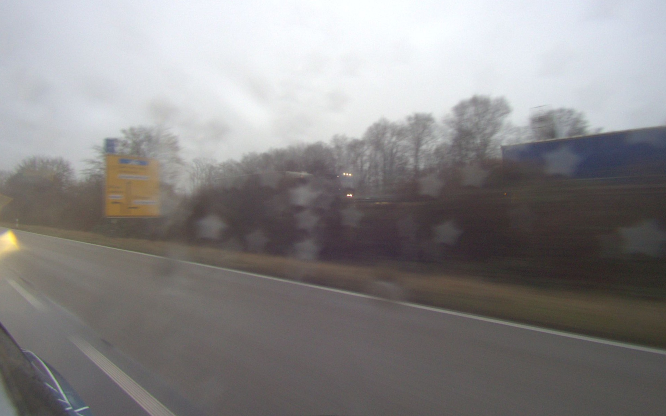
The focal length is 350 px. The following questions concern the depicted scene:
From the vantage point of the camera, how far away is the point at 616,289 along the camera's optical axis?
7.37 m

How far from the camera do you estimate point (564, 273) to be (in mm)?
8387

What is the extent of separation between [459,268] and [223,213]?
12665 mm

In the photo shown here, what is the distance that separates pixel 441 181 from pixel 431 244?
2.09 meters

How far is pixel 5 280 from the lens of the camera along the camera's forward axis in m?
7.97

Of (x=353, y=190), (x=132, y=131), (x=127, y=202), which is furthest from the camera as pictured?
(x=132, y=131)

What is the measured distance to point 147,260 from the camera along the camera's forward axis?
1121cm

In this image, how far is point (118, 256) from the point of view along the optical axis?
1242cm

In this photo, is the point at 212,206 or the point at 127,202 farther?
the point at 127,202

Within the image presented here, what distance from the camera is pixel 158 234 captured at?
26149mm

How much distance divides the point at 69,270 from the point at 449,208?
10.9m

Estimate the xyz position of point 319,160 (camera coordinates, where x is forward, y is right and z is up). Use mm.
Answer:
(16103, -376, 2081)

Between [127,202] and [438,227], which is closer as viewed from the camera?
[438,227]

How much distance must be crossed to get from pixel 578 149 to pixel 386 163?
35.7ft

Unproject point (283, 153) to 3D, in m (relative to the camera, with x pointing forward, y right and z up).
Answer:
(15.83, -2.03, 2.38)

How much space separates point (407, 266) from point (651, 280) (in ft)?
18.2

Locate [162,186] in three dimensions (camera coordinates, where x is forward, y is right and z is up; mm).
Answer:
(22952, -10974, 1295)

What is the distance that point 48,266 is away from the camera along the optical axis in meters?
10.1

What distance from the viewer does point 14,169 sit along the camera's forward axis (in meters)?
66.3

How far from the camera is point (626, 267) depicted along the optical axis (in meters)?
7.41

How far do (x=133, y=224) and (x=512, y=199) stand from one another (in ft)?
87.5

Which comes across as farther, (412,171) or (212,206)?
(212,206)

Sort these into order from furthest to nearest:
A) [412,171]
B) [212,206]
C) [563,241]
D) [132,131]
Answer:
[132,131], [212,206], [412,171], [563,241]
